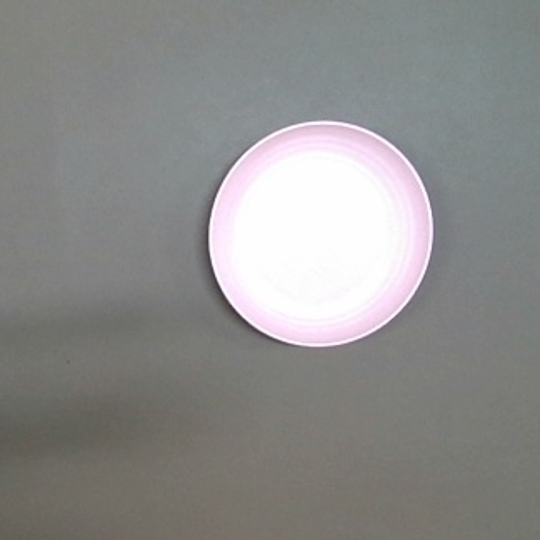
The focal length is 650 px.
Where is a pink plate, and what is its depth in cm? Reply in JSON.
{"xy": [320, 240], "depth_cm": 58.1}
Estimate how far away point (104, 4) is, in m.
0.558
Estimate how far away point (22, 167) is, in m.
0.582
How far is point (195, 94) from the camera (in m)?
0.569
